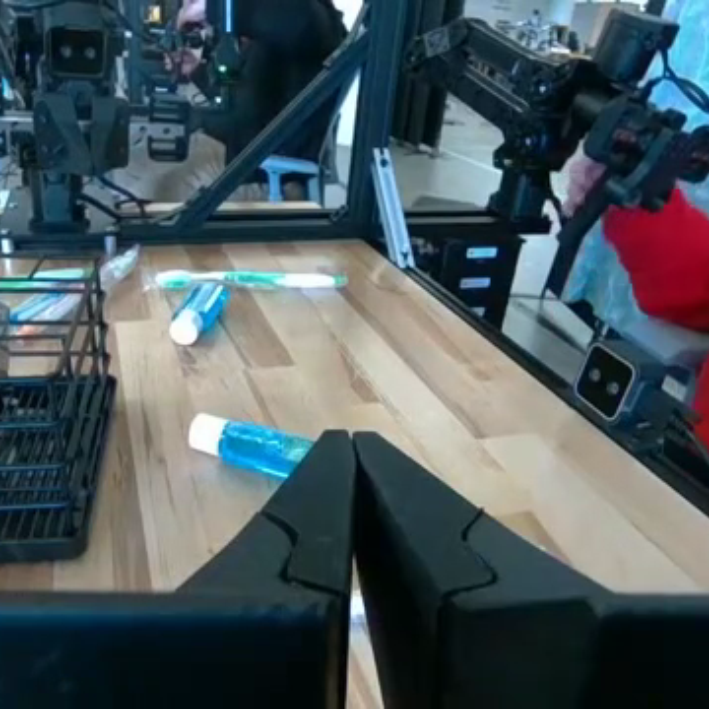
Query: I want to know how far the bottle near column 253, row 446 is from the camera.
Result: 15.1 inches.
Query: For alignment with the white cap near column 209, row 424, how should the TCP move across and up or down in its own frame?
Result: Left 2.4 inches; down 4.8 inches.
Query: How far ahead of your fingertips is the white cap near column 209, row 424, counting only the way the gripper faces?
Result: 10.7 inches.
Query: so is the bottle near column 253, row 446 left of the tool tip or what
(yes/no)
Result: Yes.
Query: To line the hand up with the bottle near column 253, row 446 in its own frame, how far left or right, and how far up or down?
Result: Left 1.3 inches; down 4.9 inches.
